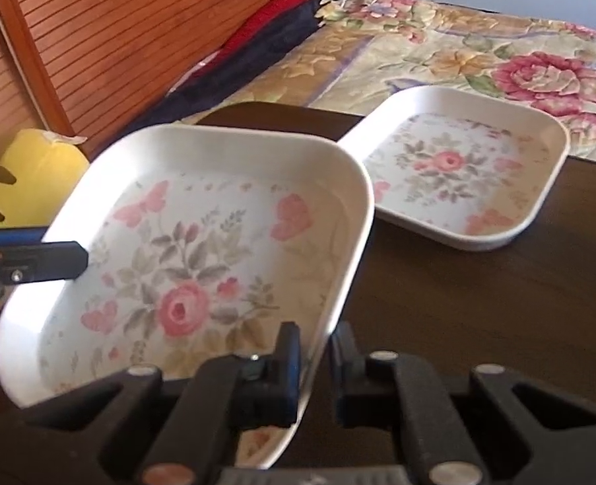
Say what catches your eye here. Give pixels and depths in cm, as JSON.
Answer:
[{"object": "flowered quilt", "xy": [544, 76], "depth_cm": 82.8}]

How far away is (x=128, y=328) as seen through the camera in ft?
0.50

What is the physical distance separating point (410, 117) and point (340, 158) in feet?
0.66

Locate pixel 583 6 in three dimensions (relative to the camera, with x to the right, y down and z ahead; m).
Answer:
(1.046, -0.861, 1.408)

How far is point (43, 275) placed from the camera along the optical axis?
154 millimetres

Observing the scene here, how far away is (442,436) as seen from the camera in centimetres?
6.4

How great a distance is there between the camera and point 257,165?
17.1cm

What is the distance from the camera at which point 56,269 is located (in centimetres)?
15.8

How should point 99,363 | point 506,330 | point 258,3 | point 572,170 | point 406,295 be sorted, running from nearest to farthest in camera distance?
point 99,363, point 506,330, point 406,295, point 572,170, point 258,3

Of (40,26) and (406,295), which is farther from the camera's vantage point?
(40,26)

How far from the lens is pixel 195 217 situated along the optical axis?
170 mm

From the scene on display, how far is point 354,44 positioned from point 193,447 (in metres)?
1.05

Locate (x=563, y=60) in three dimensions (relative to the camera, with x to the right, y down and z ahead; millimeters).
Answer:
(563, -382, 867)

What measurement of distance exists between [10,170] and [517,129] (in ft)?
2.00

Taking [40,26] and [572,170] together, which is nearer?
[572,170]

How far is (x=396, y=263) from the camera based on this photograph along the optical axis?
0.25m

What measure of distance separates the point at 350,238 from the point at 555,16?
1.86m

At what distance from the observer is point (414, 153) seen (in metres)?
0.31
